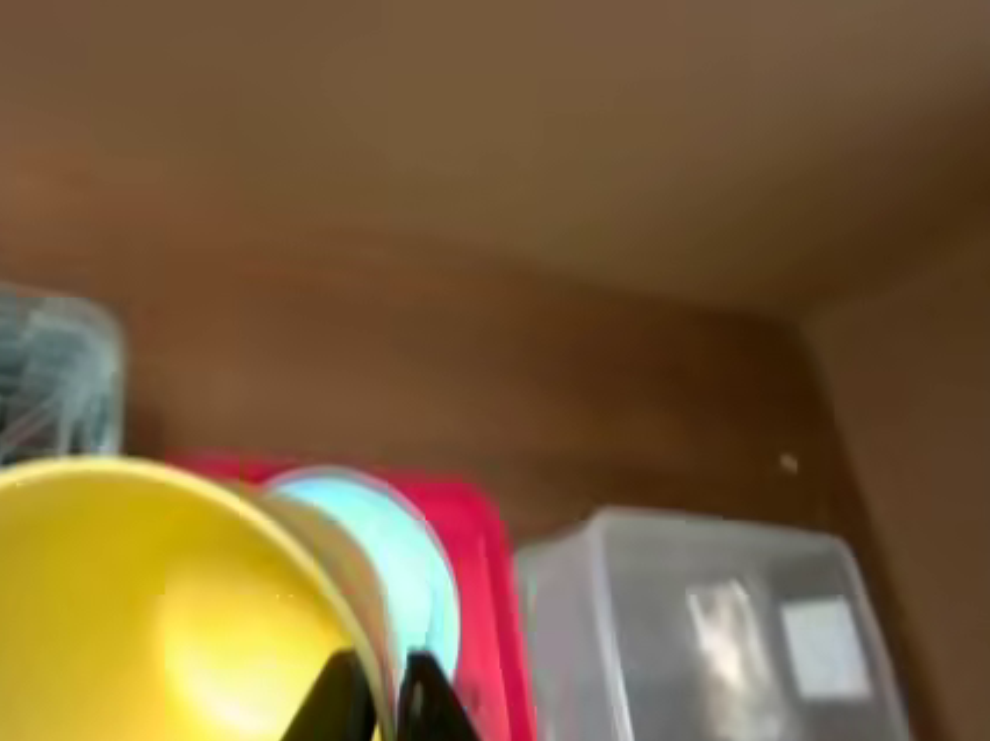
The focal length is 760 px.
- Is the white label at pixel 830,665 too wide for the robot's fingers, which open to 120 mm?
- no
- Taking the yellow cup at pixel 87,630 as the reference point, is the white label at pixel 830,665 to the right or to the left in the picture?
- right
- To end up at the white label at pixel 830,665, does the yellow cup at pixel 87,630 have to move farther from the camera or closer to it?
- farther
